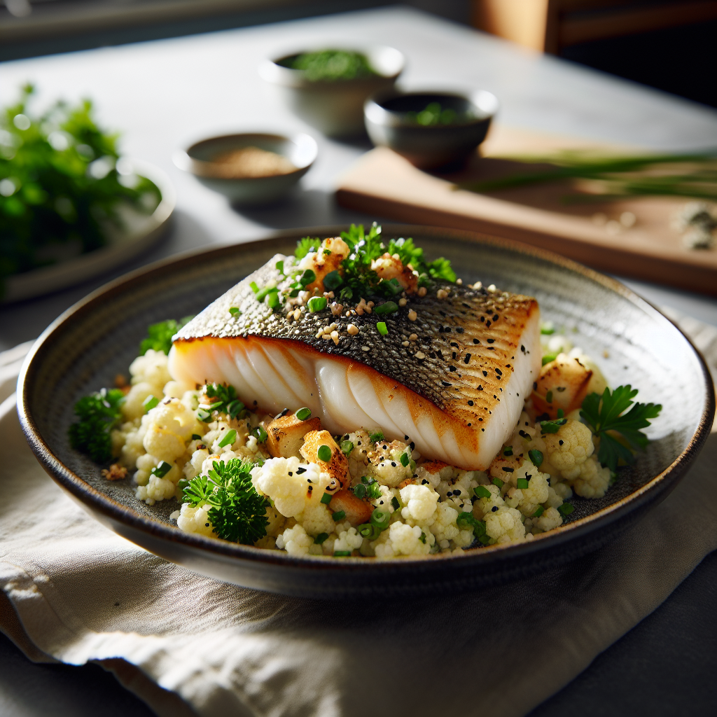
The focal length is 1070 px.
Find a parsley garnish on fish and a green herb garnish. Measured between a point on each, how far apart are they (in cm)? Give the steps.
Parsley garnish on fish: pixel (363, 261), depth ≈ 42.8 cm
Green herb garnish: pixel (330, 65), depth ≈ 76.6 cm
Gap in the image plane ≈ 17.3 cm
Depth gap = 76.6 - 42.8 = 33.8 cm
Total distance = √(gap in the image plane² + depth gap²) = √(17.3² + 33.8²) = 38.0 cm
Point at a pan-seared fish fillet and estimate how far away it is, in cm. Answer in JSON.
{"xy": [376, 366], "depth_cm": 40.0}
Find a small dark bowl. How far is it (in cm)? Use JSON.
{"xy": [430, 136], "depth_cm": 63.6}
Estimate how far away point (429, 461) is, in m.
0.405
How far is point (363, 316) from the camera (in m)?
0.418
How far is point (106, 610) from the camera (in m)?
0.371
